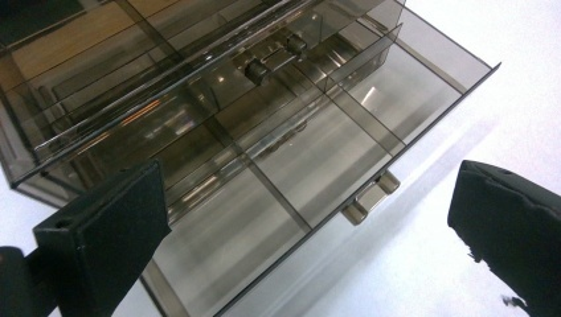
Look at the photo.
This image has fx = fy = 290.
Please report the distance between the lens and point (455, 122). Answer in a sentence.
I'd estimate 22.2 cm.
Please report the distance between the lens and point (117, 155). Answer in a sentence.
I'd estimate 11.8 cm.
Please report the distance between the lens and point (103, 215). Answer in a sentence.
I'd estimate 6.0 cm.
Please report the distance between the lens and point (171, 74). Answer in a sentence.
I'd estimate 12.2 cm.
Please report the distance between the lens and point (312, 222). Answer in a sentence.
I'd estimate 19.2 cm.
